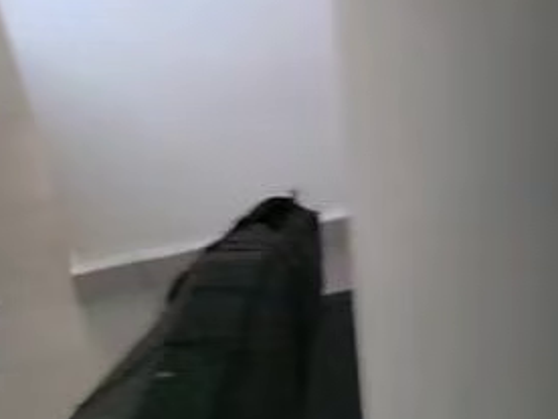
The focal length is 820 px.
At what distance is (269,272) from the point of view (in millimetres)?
86

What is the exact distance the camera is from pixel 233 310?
0.257ft

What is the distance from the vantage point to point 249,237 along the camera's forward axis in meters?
0.096

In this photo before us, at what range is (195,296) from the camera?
3.25 inches

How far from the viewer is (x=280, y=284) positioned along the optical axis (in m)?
0.087

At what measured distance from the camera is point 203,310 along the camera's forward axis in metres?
0.079
